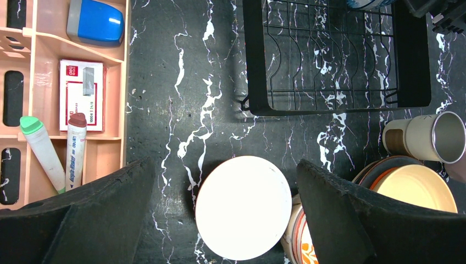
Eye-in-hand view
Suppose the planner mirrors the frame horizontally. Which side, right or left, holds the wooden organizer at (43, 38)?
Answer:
right
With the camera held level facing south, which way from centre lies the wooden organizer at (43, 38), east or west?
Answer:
east
